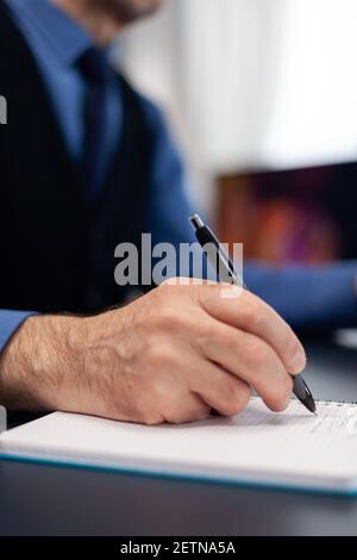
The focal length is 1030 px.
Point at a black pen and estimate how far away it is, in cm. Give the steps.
Location: (235, 279)
Edge pixels: (194, 215), (315, 415)
Apparent size = √((315 − 194)² + (415 − 215)²) = 234 px
True size ≈ 15.4 cm
Depth = focal length × true size / apparent size = 1030 × 15.4 / 234 = 67.8 cm
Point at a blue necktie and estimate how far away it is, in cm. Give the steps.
Location: (95, 119)
Edge pixels: (94, 199), (95, 49)
Apparent size = √((95 − 94)² + (199 − 49)²) = 150 px
True size ≈ 18.5 cm
Depth = focal length × true size / apparent size = 1030 × 18.5 / 150 = 127.0 cm
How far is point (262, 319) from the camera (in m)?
0.634
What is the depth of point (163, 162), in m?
1.427
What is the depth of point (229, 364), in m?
0.631
